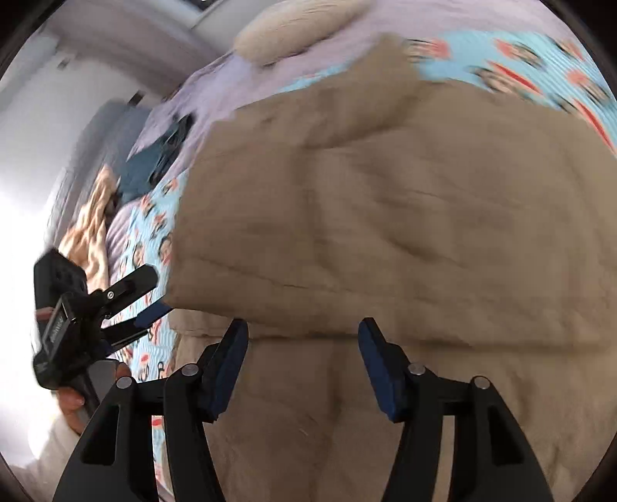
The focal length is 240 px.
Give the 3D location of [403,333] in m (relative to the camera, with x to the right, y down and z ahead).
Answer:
(0.069, 0.047, 0.147)

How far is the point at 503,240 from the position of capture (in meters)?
0.122

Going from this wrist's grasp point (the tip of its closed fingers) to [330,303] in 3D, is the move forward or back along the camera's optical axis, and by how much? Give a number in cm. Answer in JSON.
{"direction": "forward", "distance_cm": 3.9}

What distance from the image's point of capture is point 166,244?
1.451 feet

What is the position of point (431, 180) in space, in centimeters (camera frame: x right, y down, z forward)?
(10.5, -6.8, 16.4)

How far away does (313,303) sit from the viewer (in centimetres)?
17.1

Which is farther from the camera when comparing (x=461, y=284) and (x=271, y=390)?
(x=271, y=390)

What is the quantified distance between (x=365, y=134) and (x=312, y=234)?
0.374ft

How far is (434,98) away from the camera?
6.70 inches

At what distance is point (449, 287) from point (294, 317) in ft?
0.376

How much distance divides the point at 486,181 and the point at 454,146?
0.143 ft

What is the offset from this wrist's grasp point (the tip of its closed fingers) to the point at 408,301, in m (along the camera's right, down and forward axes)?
(0.072, -0.011, 0.023)

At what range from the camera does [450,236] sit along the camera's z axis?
148mm

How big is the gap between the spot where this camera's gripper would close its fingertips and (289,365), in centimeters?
6.1

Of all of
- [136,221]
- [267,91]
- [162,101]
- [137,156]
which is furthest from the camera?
[162,101]

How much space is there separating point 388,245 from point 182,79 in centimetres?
209.0

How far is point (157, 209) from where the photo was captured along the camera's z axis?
50.6 cm

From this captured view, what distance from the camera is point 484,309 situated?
12.2 centimetres

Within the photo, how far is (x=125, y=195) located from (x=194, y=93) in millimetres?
620

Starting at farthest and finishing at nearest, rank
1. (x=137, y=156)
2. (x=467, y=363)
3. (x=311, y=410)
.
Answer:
(x=137, y=156) → (x=311, y=410) → (x=467, y=363)

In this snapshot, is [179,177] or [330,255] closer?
[330,255]

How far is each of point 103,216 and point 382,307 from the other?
3.529ft

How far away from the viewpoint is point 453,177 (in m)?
0.154

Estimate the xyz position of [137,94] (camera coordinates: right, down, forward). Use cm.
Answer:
(-135.5, -138.9, 121.0)

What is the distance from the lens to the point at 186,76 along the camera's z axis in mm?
1240

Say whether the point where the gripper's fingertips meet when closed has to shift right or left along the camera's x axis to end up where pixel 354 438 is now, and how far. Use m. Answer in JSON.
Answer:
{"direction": "right", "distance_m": 0.035}

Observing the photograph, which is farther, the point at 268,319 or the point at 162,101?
the point at 162,101
